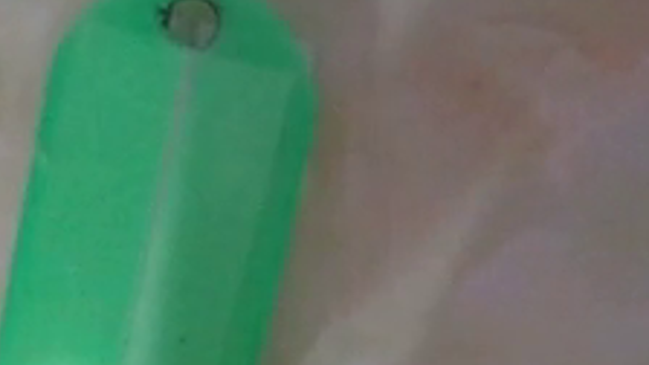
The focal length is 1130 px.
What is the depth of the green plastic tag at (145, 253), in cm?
9.5
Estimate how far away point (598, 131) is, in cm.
8.4
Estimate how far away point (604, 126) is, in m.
0.084
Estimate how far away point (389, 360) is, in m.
0.093
